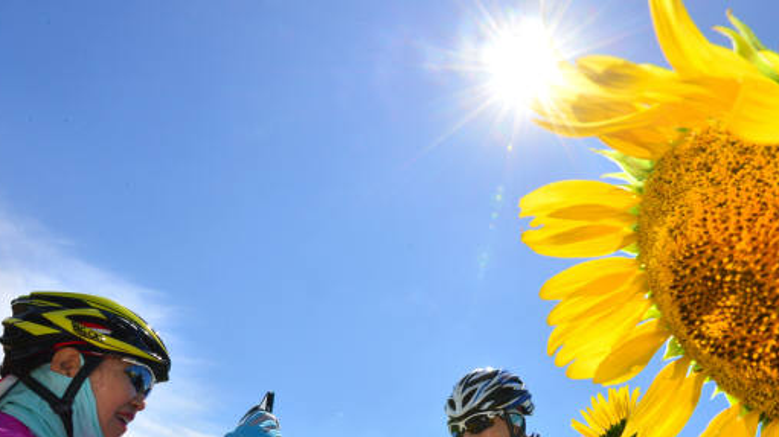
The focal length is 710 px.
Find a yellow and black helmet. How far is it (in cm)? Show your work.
Pixel: (76, 332)
Edge pixels: (3, 326), (162, 340)
Apparent size = √((162 − 3)² + (340 − 326)²) = 160 px
True size ≈ 27.0 cm
Depth = focal length × true size / apparent size = 710 × 27.0 / 160 = 119.8 cm
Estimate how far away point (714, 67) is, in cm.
39.8
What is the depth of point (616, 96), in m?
0.41
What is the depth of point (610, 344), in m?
0.50
